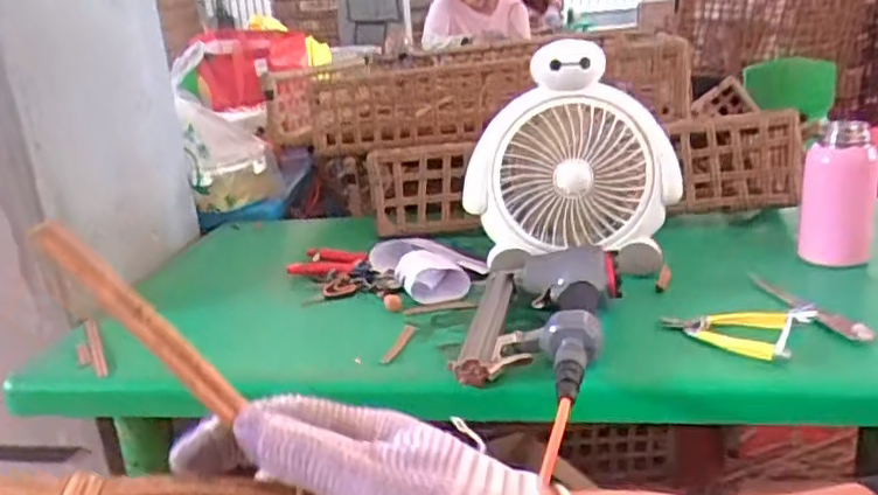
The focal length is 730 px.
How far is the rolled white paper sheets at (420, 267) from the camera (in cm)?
94.8
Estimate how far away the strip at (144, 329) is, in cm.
28.1
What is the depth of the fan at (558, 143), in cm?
86.9
